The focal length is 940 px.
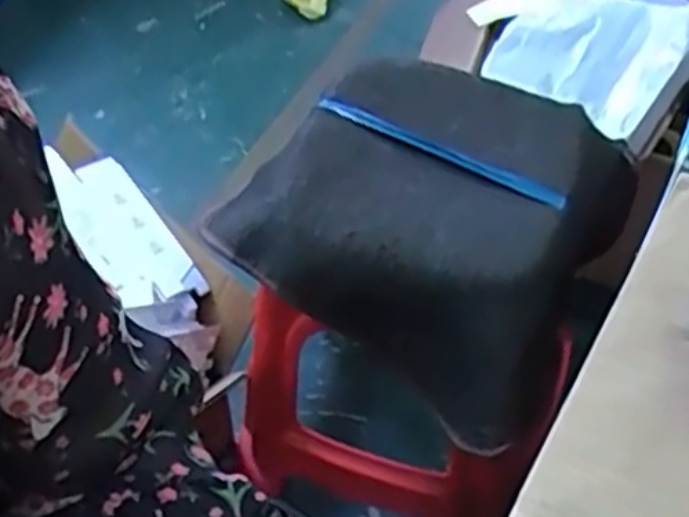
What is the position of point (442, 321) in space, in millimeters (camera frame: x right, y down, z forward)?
(89, 57, 849)

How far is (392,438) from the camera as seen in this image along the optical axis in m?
1.265

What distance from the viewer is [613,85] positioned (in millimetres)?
1254

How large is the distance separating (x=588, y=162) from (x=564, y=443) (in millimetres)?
597

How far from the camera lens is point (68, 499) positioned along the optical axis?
13.65 inches

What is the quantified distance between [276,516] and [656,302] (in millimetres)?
249

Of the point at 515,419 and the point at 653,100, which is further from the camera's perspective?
the point at 653,100

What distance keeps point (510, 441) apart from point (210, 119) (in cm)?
99.1

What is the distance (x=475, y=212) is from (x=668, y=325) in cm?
40.2

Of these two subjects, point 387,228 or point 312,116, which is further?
point 312,116

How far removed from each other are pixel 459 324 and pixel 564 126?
0.955 ft

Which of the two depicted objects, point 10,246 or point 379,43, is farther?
point 379,43

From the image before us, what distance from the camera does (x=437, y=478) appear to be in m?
1.052

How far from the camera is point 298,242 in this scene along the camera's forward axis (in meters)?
0.871

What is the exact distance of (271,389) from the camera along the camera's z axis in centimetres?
105.3

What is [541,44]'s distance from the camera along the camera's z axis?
51.59 inches

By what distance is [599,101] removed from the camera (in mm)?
1253

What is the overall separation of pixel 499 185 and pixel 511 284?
129 mm

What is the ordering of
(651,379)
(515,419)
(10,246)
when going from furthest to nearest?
(515,419) > (651,379) > (10,246)

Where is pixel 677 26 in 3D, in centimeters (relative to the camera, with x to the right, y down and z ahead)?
(45.5, -31.6, 128.8)

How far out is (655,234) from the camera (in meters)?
0.526

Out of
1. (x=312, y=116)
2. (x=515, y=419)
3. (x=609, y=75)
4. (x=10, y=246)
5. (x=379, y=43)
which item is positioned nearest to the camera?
(x=10, y=246)

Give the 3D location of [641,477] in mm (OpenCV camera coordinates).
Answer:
(135, 100, 428)
